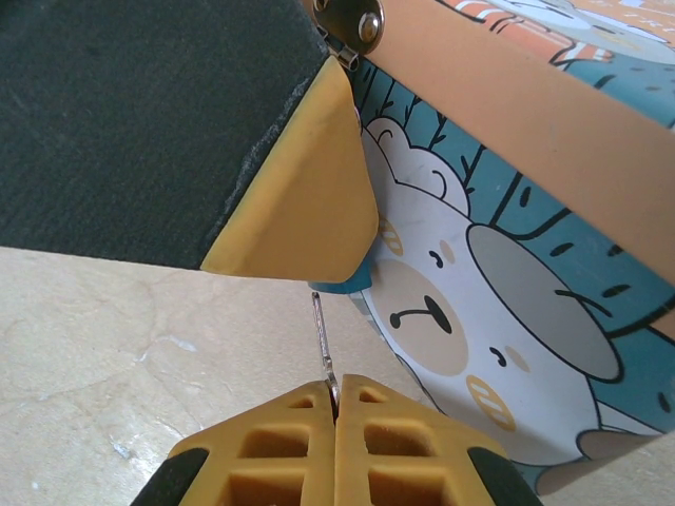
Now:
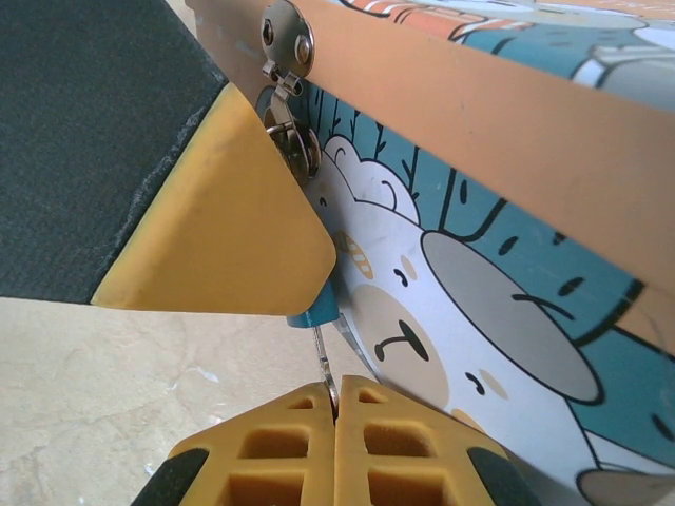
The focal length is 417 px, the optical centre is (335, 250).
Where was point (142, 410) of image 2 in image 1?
[106, 384]
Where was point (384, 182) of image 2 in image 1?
moved
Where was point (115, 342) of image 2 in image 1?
[68, 311]
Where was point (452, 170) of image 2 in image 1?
moved
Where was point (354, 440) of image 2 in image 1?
on the gripper
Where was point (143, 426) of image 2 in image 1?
[109, 401]
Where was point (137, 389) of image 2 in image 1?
[98, 361]
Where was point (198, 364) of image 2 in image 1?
[171, 332]
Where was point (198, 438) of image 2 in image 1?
on the gripper
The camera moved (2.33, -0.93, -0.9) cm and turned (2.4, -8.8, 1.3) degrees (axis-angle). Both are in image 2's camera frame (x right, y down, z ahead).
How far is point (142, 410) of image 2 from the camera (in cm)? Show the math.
Match in image 1: (106, 384)
Lens distortion: small
Without the rotation = (106, 384) rotated by (-2.4, 8.8, -1.3) degrees = (184, 398)
Parallax in x = 184 − 142 = 42 px
Pixels from centre = 184 − 335 = -151 px
Depth = (focal length × move right − pixels from centre × move ahead) ÷ parallax = (417 × 2.33 − (-151) × (-0.9)) ÷ 42 = (971.61 − 135.9) ÷ 42 = 835.71 ÷ 42 = 19.9 cm
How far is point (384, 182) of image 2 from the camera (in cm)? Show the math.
Match in image 1: it moved, so can't triangulate
Estimated depth ≈ 7.0 cm
